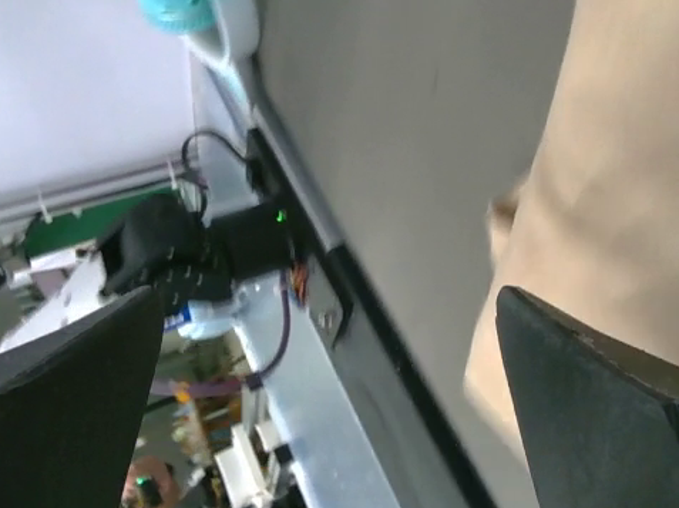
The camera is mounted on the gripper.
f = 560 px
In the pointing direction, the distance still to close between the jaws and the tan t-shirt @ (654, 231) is 0.5 centimeters.
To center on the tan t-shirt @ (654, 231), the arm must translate right.
